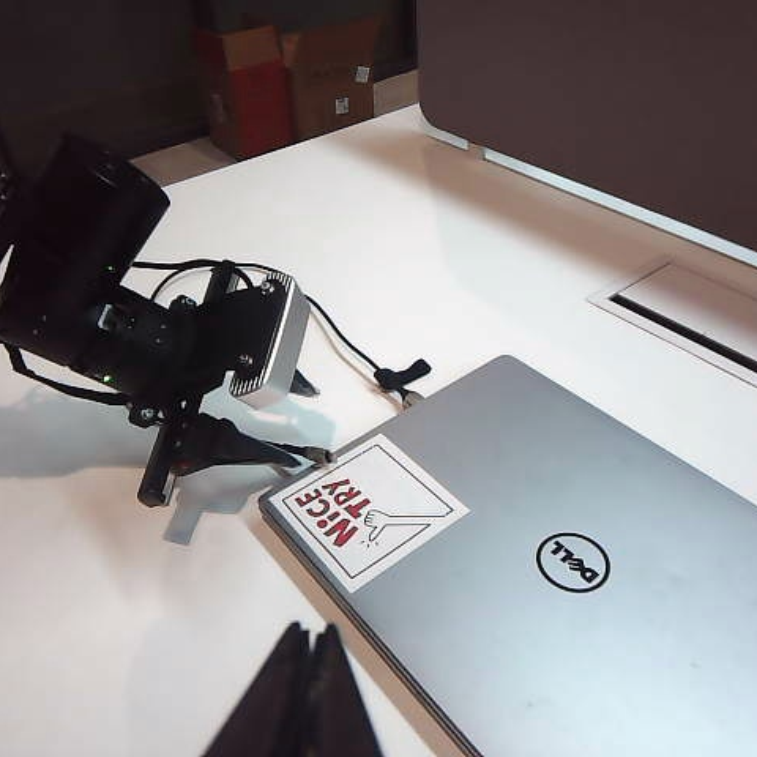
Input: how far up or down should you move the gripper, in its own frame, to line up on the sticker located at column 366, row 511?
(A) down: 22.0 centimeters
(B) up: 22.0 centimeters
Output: (A)
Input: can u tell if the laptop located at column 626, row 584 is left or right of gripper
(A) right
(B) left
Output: (A)
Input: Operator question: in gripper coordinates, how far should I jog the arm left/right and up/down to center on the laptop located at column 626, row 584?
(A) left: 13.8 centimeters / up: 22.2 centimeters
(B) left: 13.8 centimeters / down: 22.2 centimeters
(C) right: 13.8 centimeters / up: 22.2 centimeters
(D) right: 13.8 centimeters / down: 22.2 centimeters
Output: (D)
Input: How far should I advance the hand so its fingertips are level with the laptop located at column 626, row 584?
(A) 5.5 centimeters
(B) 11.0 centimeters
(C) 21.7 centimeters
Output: (C)
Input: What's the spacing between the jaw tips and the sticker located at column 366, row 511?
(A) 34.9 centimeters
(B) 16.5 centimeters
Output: (A)
